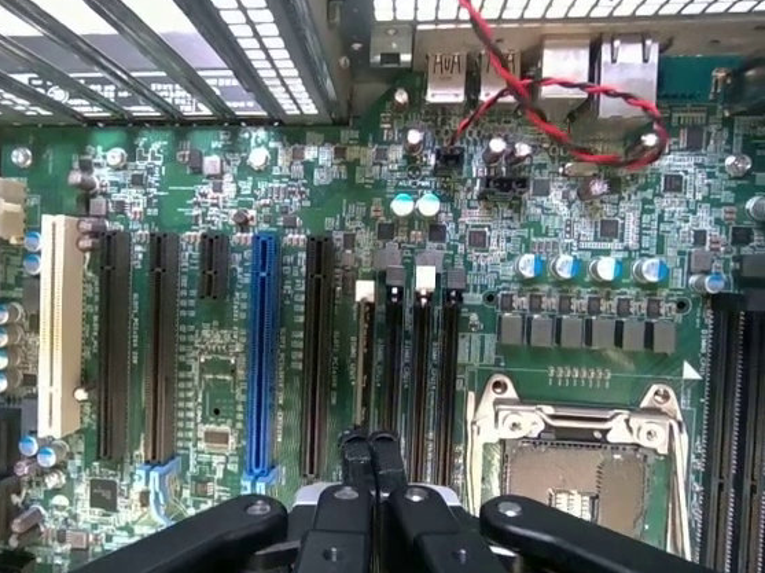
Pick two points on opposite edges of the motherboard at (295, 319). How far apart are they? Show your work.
Real span ~ 27.5 cm
Edges: (2, 326), (738, 310)
Span in pixels = sqrt((738 - 2)**2 + (326 - 310)**2) = 736 px
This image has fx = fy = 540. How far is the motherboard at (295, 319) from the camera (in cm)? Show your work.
Depth = focal length * real span / span in pixels = 540 * 27.5 / 736 = 20.2 cm
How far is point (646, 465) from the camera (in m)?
0.190
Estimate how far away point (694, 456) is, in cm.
19.0
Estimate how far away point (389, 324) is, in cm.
19.9
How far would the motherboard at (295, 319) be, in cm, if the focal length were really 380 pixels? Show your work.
Depth = focal length * real span / span in pixels = 380 * 27.5 / 736 = 14.2 cm
